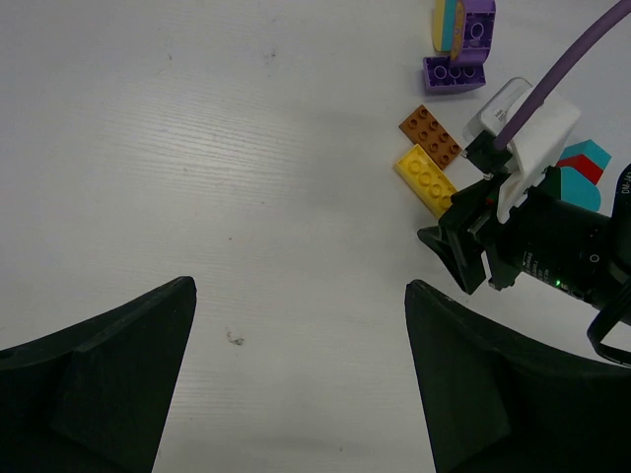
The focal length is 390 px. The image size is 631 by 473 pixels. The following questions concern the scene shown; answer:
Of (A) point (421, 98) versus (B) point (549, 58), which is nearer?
(A) point (421, 98)

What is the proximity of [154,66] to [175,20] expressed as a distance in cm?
4.9

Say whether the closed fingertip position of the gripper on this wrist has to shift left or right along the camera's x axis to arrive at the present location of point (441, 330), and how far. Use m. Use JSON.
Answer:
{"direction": "right", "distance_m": 0.042}

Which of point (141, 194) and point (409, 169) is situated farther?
point (409, 169)

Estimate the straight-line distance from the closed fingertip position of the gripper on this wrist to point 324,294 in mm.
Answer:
222

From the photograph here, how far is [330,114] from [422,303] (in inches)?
11.42

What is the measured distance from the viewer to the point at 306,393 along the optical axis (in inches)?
14.20

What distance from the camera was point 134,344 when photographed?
9.9 cm

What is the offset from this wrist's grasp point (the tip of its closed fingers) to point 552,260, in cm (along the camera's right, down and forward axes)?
(15.9, -0.5, 9.4)

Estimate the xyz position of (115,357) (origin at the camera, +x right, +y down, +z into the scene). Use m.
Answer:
(-0.046, 0.027, 0.091)

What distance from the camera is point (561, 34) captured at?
43.0 centimetres

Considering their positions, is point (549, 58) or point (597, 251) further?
point (549, 58)

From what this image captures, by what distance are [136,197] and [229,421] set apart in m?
0.218

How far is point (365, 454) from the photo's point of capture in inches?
14.50

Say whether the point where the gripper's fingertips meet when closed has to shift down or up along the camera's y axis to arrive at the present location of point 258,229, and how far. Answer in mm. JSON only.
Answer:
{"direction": "up", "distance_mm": 29}

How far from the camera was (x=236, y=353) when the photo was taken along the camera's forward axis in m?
0.351

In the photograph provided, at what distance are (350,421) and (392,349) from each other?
0.079 meters

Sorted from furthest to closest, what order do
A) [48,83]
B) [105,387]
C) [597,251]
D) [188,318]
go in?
[48,83] > [597,251] > [188,318] > [105,387]

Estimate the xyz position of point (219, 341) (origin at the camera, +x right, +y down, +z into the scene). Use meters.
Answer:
(-0.084, 0.090, 0.349)

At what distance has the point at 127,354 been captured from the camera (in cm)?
9.6

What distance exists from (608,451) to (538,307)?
0.413 metres

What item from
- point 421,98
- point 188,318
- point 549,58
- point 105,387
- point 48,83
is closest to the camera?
point 105,387

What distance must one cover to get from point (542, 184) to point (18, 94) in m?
0.424

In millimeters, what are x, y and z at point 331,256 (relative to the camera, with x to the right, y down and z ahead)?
(19, 14, 371)

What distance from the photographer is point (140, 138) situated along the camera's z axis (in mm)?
344

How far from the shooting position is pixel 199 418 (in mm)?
343

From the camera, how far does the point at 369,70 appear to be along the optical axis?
0.386m
